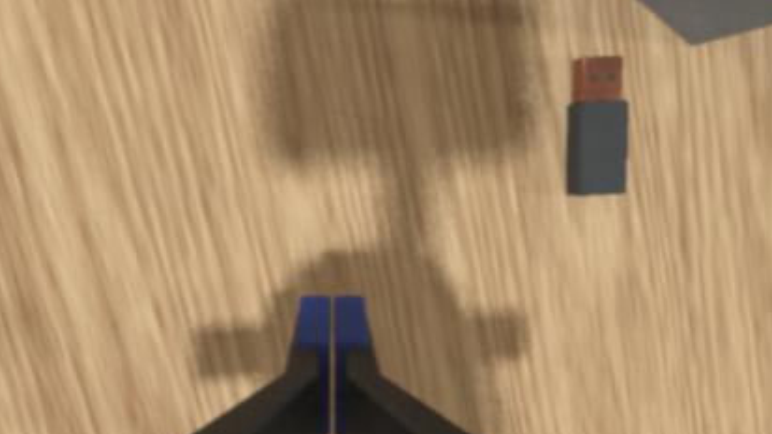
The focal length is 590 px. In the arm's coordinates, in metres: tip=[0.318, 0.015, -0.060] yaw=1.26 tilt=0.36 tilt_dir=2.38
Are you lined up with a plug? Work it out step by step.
Plug: pixel (597, 130)
Where the gripper would land: (311, 304)
Gap right in the picture ≈ 0.078 m
Gap up in the picture ≈ 0.048 m
Picture right, in the arm's axes = (cos(yaw), sin(yaw)) = (cos(1.26), sin(1.26)) = (0.306, 0.952)
Picture up, in the arm's axes = (-sin(yaw), cos(yaw)) = (-0.952, 0.306)
Move = gap right × picture right + gap up × picture up = 0.078 × (0.306, 0.952) + 0.048 × (-0.952, 0.306) = (-0.022, 0.089) m
Goal = tip + move = (0.318, 0.015) + (-0.022, 0.089) = (0.296, 0.104) m
Length of the move = √((-0.022)² + 0.089²) = 0.092 m
Lined up (within 0.02 m)? 0.092 ≥ 0.02, so no
